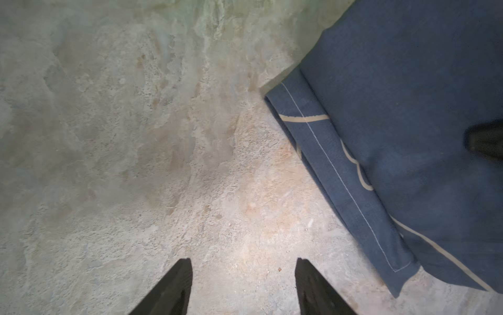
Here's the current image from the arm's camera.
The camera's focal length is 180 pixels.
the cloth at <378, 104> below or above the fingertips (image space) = above
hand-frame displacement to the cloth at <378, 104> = right: 0.094 metres / up: 0.064 metres / forward: 0.067 metres
